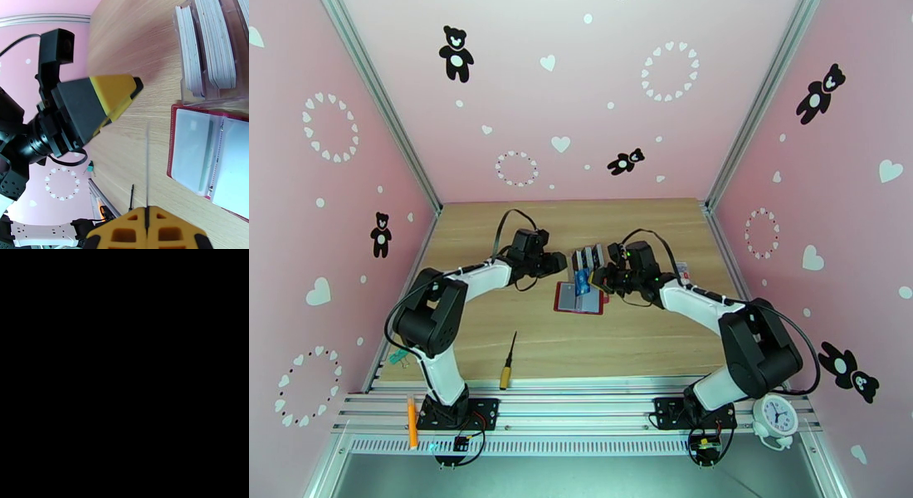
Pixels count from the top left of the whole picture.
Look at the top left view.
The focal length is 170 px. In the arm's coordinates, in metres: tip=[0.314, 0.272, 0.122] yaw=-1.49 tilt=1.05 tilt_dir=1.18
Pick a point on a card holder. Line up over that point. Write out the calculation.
Card holder: pixel (189, 148)
Going straight down, the gripper lands at: (238, 173)
Gap right in the picture: about -0.067 m
Gap up in the picture: about 0.017 m
Picture right, in the arm's axes = (cos(yaw), sin(yaw)) = (cos(-1.49), sin(-1.49)) = (0.081, -0.997)
Picture up, in the arm's axes = (-sin(yaw), cos(yaw)) = (0.997, 0.081)
Move = gap right * picture right + gap up * picture up = -0.067 * (0.081, -0.997) + 0.017 * (0.997, 0.081) = (0.012, 0.068) m
Target = tip + move = (0.314, 0.272) + (0.012, 0.068) = (0.326, 0.340) m
Length of the move = sqrt(0.012^2 + 0.068^2) = 0.069 m
Lined up before moving (within 0.02 m)? 0.069 >= 0.02, so no
